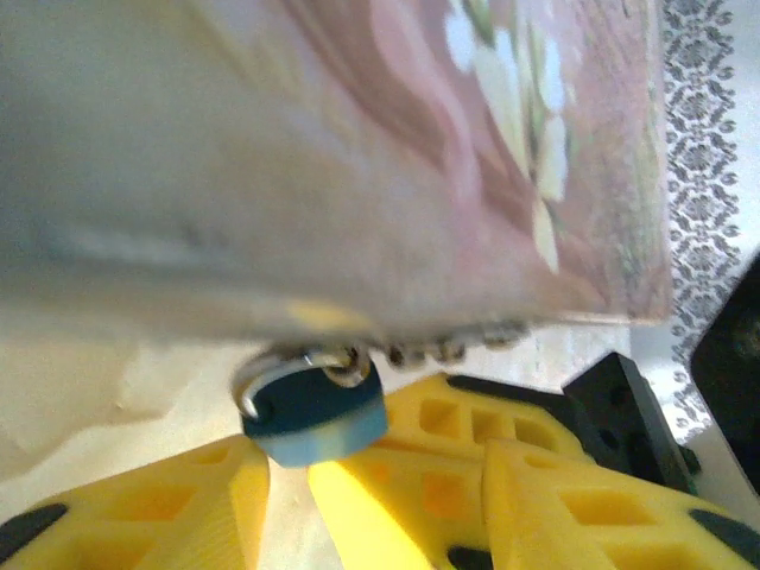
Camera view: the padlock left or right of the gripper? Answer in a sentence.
For the padlock, it's left.
